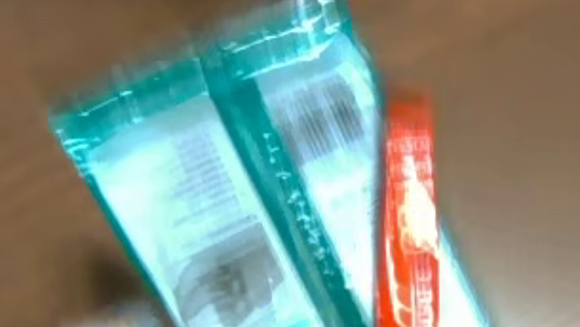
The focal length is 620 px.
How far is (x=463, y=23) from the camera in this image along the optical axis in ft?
0.953

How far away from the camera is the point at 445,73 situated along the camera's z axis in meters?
0.291

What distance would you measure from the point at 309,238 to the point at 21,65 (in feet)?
0.487

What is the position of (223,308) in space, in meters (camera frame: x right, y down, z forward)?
(-0.028, 0.063, 0.272)

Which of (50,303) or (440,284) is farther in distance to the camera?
(50,303)

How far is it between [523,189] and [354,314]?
0.103 meters

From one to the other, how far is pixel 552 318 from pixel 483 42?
0.141m

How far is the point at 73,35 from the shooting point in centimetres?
30.5

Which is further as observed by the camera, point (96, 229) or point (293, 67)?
point (96, 229)

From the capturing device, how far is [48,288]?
1.008ft

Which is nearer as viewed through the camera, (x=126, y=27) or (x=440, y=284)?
(x=440, y=284)

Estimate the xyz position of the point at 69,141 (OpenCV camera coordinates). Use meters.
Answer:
(-0.092, -0.008, 0.292)

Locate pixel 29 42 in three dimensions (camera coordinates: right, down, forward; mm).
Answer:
(-112, -52, 306)

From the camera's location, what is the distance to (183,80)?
28.8 centimetres

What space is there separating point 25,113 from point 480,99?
207mm

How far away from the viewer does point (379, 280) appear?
0.916 ft

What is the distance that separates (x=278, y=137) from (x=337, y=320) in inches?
3.38

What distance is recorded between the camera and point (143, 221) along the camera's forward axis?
281mm

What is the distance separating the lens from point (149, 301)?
11.77 inches

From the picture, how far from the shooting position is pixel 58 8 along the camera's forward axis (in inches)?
12.01

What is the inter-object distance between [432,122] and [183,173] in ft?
0.378
